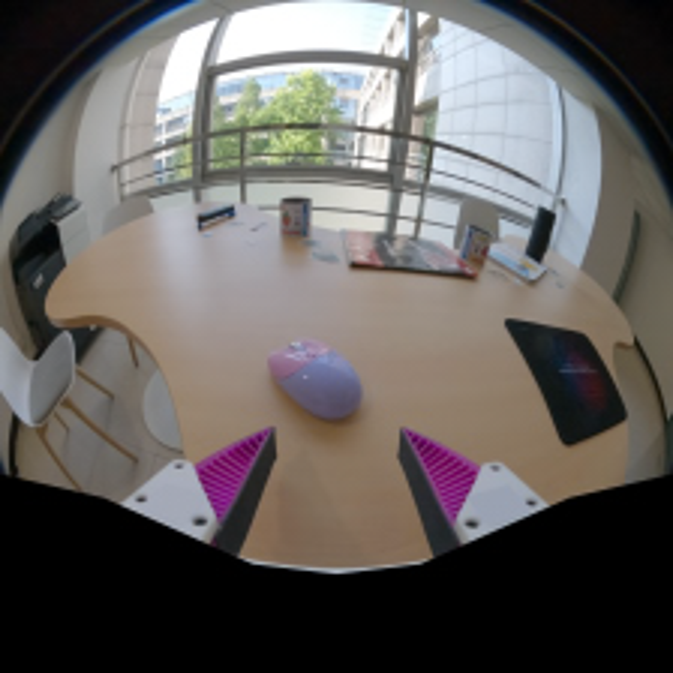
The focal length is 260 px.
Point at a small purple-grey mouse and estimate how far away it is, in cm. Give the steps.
Location: (313, 374)
Edges: (288, 348), (350, 410)
Size in pixels = √((350 − 288)² + (410 − 348)²) = 88 px
Physical size ≈ 8.3 cm
Depth = focal length × physical size / size in pixels = 260 × 8.3 / 88 = 24.5 cm
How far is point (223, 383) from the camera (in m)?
0.25
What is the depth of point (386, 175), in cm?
162.6
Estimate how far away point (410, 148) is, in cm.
144.4
